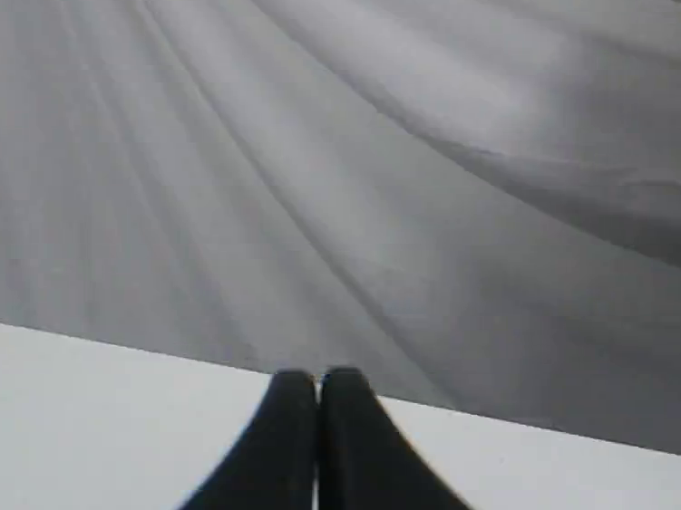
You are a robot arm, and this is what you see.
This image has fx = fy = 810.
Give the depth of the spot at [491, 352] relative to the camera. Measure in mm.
906 millimetres.

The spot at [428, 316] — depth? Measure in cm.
90.1 centimetres.

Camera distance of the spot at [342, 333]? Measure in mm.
911 millimetres.

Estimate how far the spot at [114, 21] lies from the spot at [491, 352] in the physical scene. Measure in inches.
21.4 inches.

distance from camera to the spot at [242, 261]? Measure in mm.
908 millimetres.

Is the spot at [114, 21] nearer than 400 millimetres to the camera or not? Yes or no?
No.

